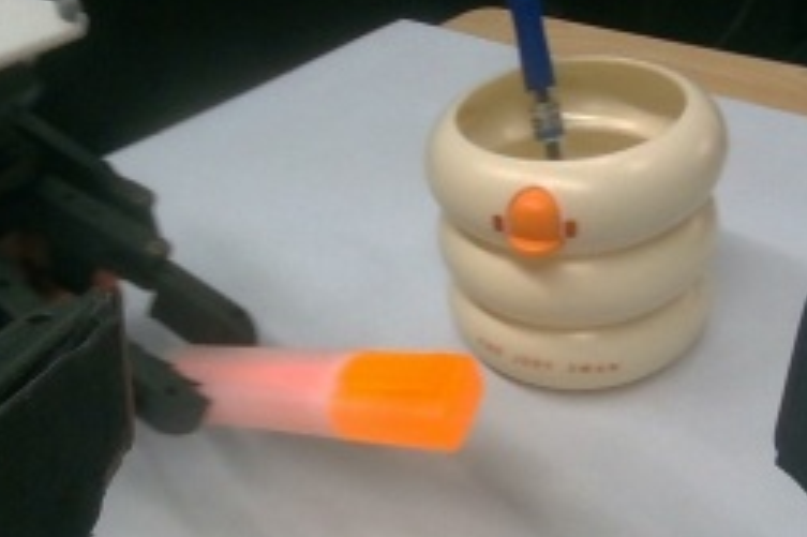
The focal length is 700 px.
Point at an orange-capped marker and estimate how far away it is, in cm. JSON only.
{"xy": [393, 400], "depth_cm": 18.0}
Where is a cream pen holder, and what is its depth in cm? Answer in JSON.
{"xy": [580, 236], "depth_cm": 21.5}
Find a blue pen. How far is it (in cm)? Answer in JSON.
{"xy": [522, 1], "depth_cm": 25.7}
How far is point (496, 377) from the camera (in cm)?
28.3
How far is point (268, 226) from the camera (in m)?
0.41
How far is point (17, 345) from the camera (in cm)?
7.3
